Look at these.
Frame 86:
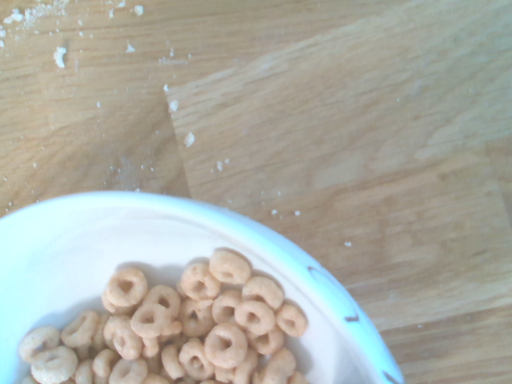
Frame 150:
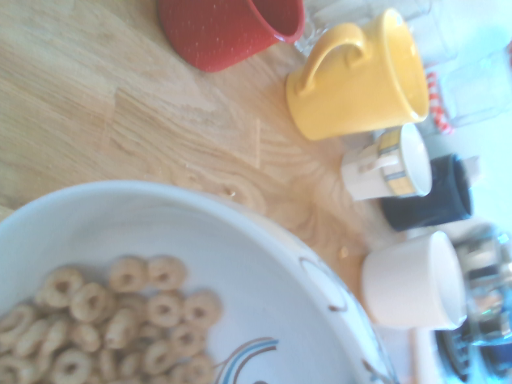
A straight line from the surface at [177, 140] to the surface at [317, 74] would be 162 mm long.
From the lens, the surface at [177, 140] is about 352 mm away.
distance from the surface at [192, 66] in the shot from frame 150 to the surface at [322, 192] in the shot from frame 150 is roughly 205 mm
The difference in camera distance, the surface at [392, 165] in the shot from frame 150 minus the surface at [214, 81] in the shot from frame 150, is 97 mm.
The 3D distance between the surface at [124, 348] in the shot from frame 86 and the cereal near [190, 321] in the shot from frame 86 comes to 23 mm.
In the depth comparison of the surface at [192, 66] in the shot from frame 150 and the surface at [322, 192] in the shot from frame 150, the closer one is the surface at [192, 66] in the shot from frame 150.
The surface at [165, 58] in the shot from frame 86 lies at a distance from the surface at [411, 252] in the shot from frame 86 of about 109 mm.
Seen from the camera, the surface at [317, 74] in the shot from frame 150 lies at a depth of 446 mm.
